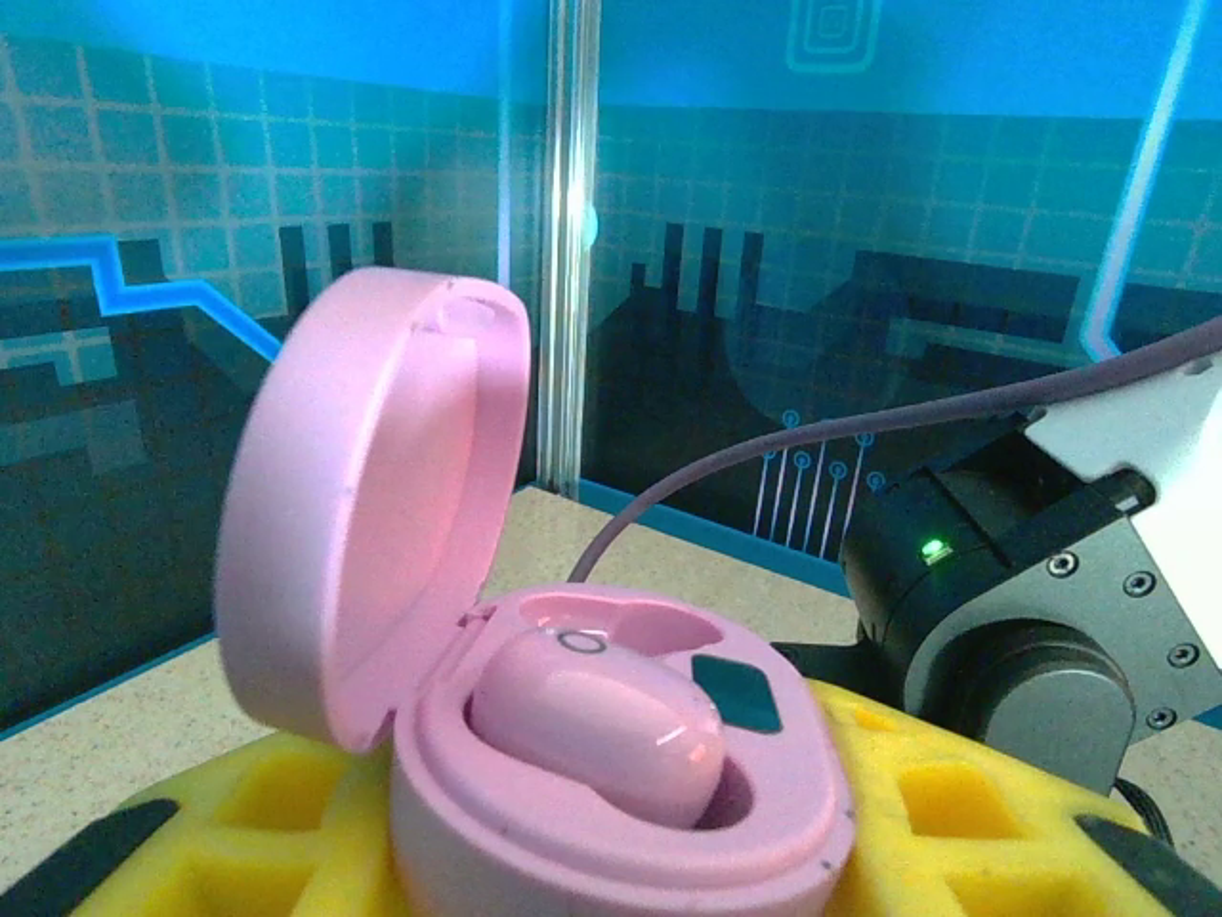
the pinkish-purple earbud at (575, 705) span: 20 mm
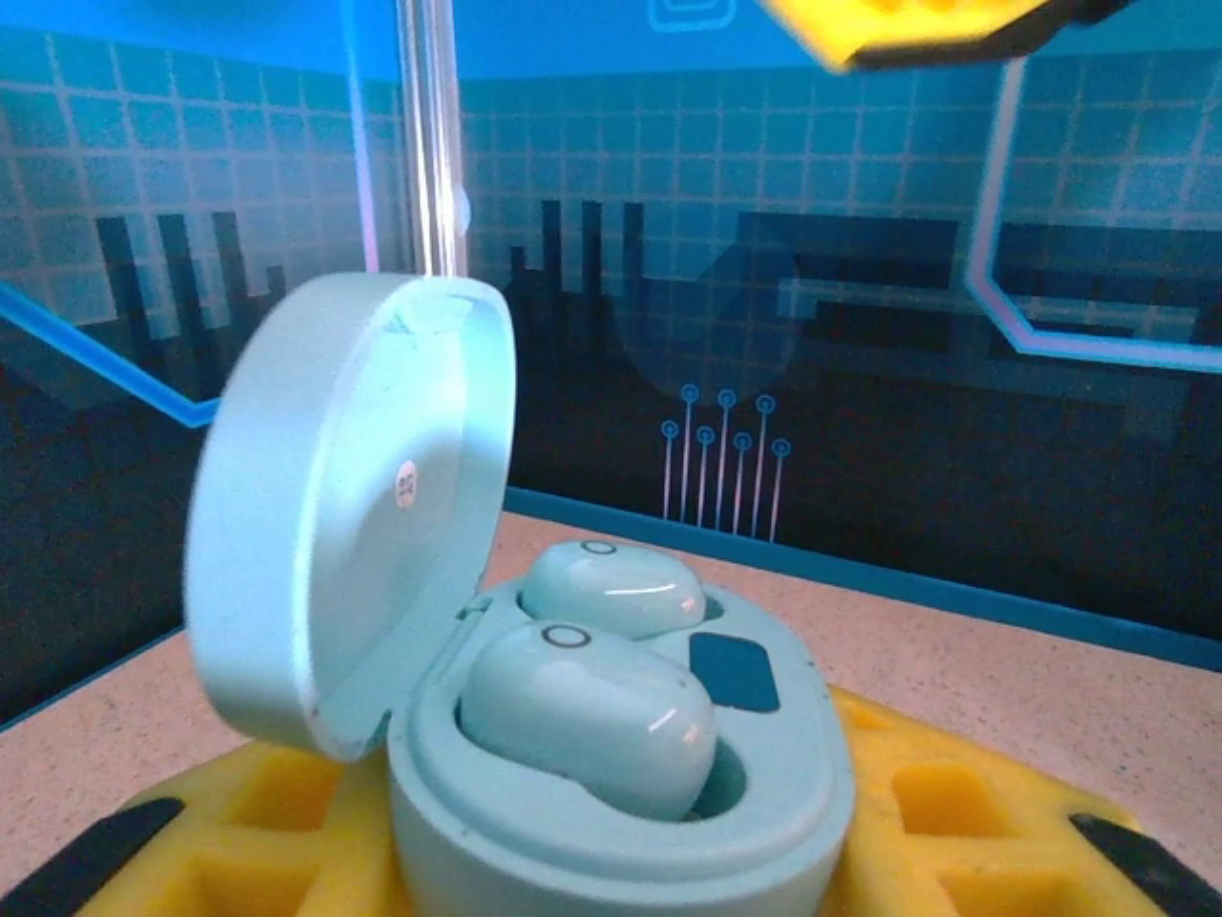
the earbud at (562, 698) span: 20 mm
